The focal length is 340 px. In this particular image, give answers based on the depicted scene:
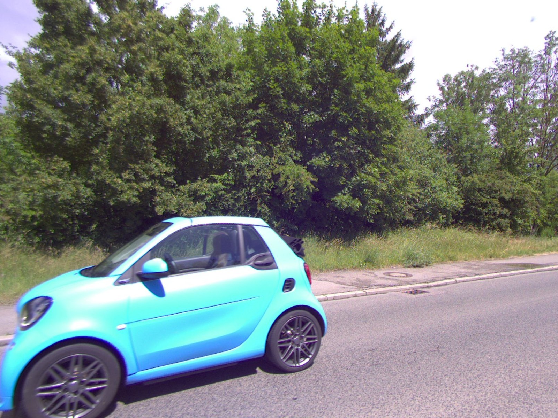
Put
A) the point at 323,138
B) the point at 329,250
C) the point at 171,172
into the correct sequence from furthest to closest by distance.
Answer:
the point at 323,138, the point at 171,172, the point at 329,250

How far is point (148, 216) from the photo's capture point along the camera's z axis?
38.5 feet

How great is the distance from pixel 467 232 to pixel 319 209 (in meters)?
8.39

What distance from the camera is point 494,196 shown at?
1815 cm

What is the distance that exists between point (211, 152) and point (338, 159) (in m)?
4.46

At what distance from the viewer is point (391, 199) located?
47.4 feet

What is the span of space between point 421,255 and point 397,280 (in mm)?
3058

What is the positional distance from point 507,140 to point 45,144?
1023 inches

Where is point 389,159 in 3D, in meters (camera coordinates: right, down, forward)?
(5.32, -2.28, 16.26)

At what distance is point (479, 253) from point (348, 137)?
663 centimetres

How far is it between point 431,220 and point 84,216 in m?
15.7

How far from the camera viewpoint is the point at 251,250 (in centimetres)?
335

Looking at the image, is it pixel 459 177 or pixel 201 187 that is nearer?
pixel 201 187

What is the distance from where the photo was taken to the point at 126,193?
29.7 feet

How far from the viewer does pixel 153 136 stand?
1074cm

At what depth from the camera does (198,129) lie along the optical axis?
10.9m

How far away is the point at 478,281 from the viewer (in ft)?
26.4

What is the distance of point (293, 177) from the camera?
39.3 feet

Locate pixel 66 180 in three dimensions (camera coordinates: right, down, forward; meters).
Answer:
(-5.51, -0.70, 9.37)

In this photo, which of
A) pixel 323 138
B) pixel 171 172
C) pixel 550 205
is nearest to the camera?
pixel 171 172

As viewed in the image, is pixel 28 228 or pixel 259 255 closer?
pixel 259 255

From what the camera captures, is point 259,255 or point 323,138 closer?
point 259,255

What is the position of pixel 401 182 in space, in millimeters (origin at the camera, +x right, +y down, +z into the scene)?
(5001, -1060, 13716)
